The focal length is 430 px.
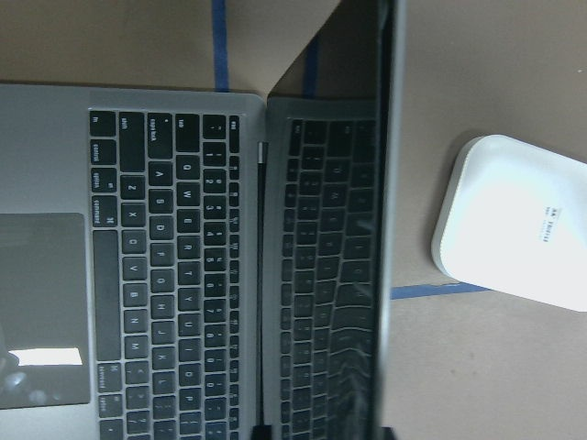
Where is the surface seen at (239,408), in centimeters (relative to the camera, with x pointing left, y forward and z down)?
(4.1, 32.8, 14.3)

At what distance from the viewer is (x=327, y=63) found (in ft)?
0.583

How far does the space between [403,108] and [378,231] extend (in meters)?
0.237

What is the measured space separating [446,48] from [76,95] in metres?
0.277

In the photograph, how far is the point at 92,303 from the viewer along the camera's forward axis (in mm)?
302

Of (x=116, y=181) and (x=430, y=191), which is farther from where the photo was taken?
(x=430, y=191)

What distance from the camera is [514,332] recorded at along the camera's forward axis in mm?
372

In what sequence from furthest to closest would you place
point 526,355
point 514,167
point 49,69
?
point 526,355 > point 514,167 > point 49,69

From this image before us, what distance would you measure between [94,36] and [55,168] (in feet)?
0.309

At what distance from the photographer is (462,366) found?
14.40 inches

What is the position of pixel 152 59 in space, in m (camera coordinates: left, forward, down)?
(0.099, 0.299, -0.115)

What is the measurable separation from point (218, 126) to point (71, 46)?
0.111 m

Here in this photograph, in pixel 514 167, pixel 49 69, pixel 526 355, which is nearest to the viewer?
pixel 49 69

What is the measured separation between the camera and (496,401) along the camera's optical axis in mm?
376

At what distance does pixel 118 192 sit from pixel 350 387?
222 millimetres

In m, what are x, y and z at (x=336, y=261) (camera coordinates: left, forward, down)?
(-0.018, 0.183, 0.017)

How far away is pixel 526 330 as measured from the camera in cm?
37.4

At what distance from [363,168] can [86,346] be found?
261mm

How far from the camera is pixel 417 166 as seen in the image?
13.44 inches

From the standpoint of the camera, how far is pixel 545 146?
361 millimetres

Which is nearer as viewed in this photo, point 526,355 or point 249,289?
point 249,289

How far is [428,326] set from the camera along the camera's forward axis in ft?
1.170

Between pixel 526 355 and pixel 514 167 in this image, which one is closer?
pixel 514 167
